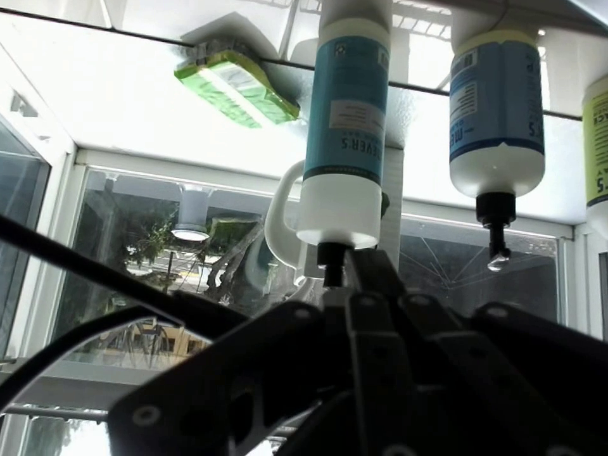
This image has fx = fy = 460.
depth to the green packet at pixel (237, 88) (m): 0.428
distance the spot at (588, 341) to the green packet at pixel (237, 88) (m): 0.375
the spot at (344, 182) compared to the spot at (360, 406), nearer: spot at (360, 406)
